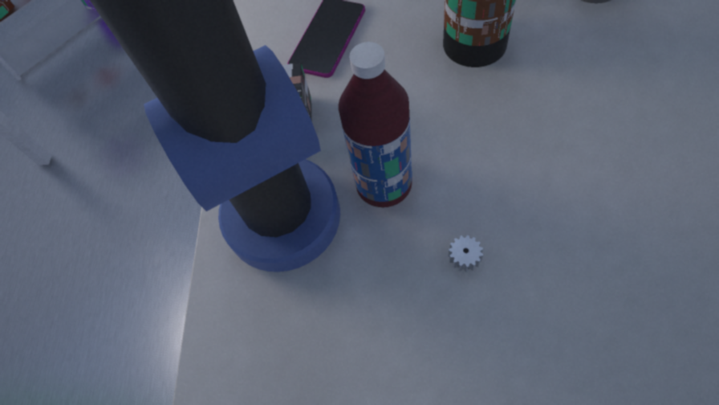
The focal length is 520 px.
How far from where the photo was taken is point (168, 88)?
1.179ft

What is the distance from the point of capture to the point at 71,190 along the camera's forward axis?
1780 mm

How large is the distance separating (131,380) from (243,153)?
1.280 metres

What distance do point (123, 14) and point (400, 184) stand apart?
0.349m

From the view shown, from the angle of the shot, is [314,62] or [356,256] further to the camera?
[314,62]

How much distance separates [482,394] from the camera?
1.672 feet

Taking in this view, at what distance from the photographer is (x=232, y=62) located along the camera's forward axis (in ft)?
1.183

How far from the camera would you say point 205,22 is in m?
0.322

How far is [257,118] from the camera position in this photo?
418mm

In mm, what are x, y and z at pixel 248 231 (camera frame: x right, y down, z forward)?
(-125, 33, 583)

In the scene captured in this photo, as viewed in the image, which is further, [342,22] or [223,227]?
[342,22]

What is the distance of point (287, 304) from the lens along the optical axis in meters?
0.574

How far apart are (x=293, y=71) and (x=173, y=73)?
31.2 centimetres

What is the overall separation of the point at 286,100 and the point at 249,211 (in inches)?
5.80

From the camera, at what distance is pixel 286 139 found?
434 millimetres

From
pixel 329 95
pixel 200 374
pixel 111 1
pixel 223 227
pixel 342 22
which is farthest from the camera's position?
pixel 342 22

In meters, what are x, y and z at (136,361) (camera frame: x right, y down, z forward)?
(-0.635, 0.450, 1.474)

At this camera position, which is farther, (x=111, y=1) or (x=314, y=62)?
(x=314, y=62)

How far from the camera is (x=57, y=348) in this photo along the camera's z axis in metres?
1.518

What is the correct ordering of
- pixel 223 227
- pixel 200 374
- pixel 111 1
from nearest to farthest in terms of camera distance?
pixel 111 1
pixel 200 374
pixel 223 227

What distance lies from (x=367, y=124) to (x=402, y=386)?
0.263m

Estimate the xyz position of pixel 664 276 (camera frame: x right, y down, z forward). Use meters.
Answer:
(0.320, 0.078, 0.544)

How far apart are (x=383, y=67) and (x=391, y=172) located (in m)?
0.134
